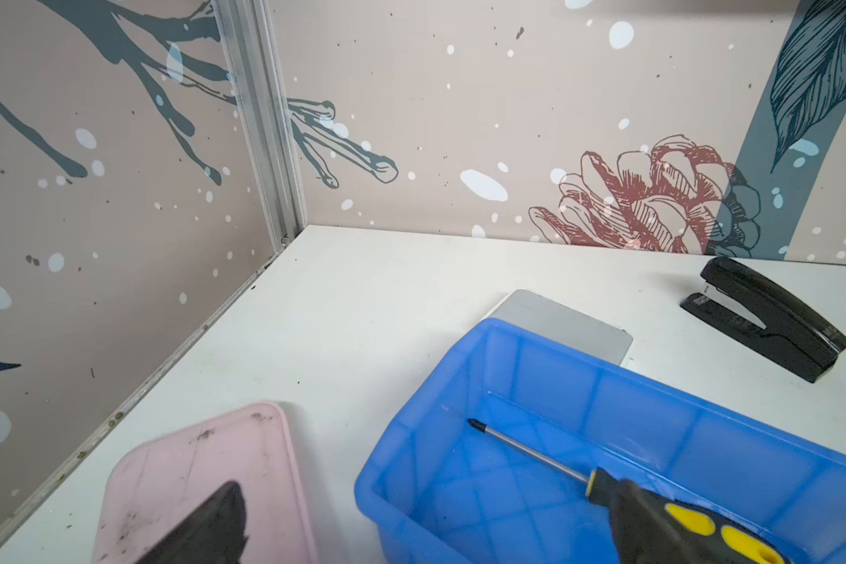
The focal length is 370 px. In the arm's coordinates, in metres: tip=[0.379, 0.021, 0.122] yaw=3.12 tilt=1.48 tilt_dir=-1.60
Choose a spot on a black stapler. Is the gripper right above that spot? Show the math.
Black stapler: at (777, 326)
Going straight down, the gripper lands: below the image
Offset right in the image ≈ 0.271 m
Offset up in the image ≈ 0.167 m
Image right, in the arm's axes = (cos(yaw), sin(yaw)) = (cos(3.12), sin(3.12)) = (-1.000, 0.022)
Image up, in the arm's axes = (-sin(yaw), cos(yaw)) = (-0.022, -1.000)
Move = offset right × image right + offset up × image up = 0.271 × (-1.000, 0.022) + 0.167 × (-0.022, -1.000) = (-0.275, -0.161) m
New position = tip + move = (0.379, 0.021) + (-0.275, -0.161) = (0.104, -0.140) m
Length of the move = √((-0.275)² + (-0.161)²) = 0.319 m
Lined up (within 0.02 m)? 0.319 ≥ 0.02, so no
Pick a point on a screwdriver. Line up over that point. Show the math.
Screwdriver: at (733, 544)
Going straight down, the gripper lands: below the image
Offset right in the image ≈ 0.132 m
Offset up in the image ≈ 0.023 m
Image right, in the arm's axes = (cos(yaw), sin(yaw)) = (cos(3.12), sin(3.12)) = (-1.000, 0.022)
Image up, in the arm's axes = (-sin(yaw), cos(yaw)) = (-0.022, -1.000)
Move = offset right × image right + offset up × image up = 0.132 × (-1.000, 0.022) + 0.023 × (-0.022, -1.000) = (-0.133, -0.020) m
New position = tip + move = (0.379, 0.021) + (-0.133, -0.020) = (0.246, 0.001) m
Length of the move = √((-0.133)² + (-0.020)²) = 0.134 m
Lined up before moving (within 0.02 m)? 0.134 ≥ 0.02, so no
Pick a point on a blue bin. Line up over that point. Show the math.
Blue bin: at (493, 535)
Going straight down, the gripper lands: below the image
Offset right in the image ≈ 0.036 m
Offset up in the image ≈ 0.043 m
Image right, in the arm's axes = (cos(yaw), sin(yaw)) = (cos(3.12), sin(3.12)) = (-1.000, 0.022)
Image up, in the arm's axes = (-sin(yaw), cos(yaw)) = (-0.022, -1.000)
Move = offset right × image right + offset up × image up = 0.036 × (-1.000, 0.022) + 0.043 × (-0.022, -1.000) = (-0.037, -0.042) m
New position = tip + move = (0.379, 0.021) + (-0.037, -0.042) = (0.342, -0.021) m
Length of the move = √((-0.037)² + (-0.042)²) = 0.056 m
Lined up before moving (within 0.02 m)? 0.056 ≥ 0.02, so no
